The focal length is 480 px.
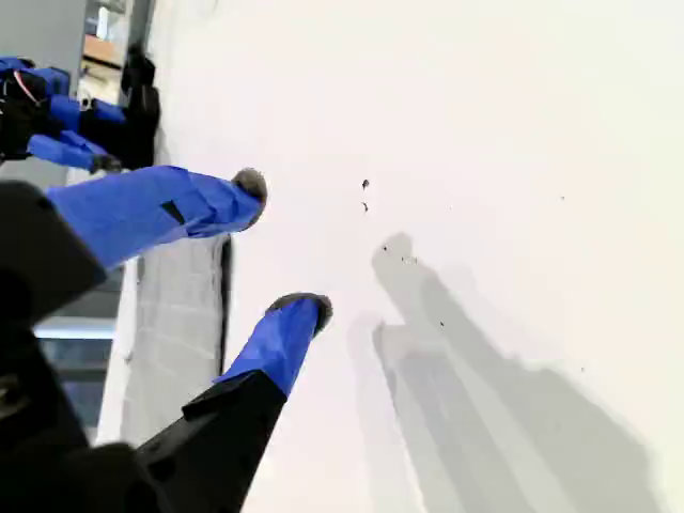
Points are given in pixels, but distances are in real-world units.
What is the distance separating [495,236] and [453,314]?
0.077 ft

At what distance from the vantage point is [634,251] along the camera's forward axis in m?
0.090

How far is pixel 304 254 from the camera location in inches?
8.20

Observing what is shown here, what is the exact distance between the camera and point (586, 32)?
0.104 m

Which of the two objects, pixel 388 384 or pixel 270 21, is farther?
pixel 270 21

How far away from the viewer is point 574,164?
10.3 centimetres

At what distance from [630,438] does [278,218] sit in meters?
0.180

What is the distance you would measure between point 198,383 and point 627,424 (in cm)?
26.6

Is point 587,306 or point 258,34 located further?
point 258,34

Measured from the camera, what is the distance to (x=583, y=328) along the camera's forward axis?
96mm

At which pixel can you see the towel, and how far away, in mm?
(171, 321), 393 mm

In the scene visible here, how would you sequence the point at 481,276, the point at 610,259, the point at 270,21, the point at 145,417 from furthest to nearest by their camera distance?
the point at 145,417, the point at 270,21, the point at 481,276, the point at 610,259

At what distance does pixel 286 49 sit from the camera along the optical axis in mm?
256

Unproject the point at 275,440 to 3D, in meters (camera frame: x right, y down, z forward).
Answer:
(-0.030, 0.080, 0.209)

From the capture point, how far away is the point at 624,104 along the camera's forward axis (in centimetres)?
9.5

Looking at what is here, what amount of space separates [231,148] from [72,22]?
729 mm

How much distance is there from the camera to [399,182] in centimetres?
15.5

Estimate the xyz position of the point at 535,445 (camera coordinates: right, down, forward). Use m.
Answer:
(0.040, 0.040, 0.102)
